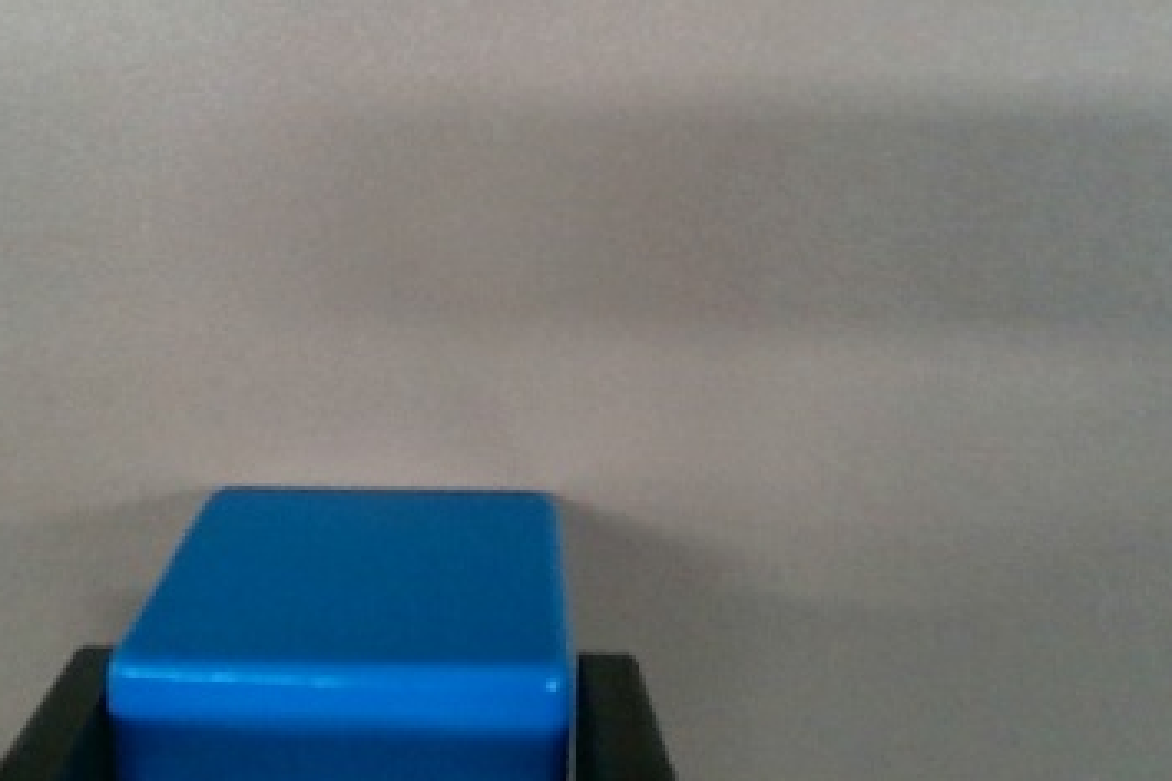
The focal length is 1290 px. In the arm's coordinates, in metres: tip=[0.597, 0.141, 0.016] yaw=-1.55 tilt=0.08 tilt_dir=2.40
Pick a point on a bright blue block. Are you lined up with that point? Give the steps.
Bright blue block: pixel (342, 766)
Where the gripper would land: (364, 722)
Gap right in the image ≈ 0.001 m
Gap up in the image ≈ 0.010 m (measured parallel to the ground, though from here the point appears below the landing spot)
Image right, in the arm's axes = (cos(yaw), sin(yaw)) = (cos(-1.55), sin(-1.55)) = (0.021, -1.000)
Image up, in the arm's axes = (-sin(yaw), cos(yaw)) = (1.000, 0.021)
Move = gap right · image right + gap up · image up = 0.001 · (0.021, -1.000) + 0.010 · (1.000, 0.021) = (0.010, -0.001) m
Target = tip + move = (0.597, 0.141) + (0.010, -0.001) = (0.607, 0.140) m
Distance to move = √(0.010² + (-0.001)²) = 0.010 m
Lined up (within 0.02 m)? 0.010 < 0.02, so yes
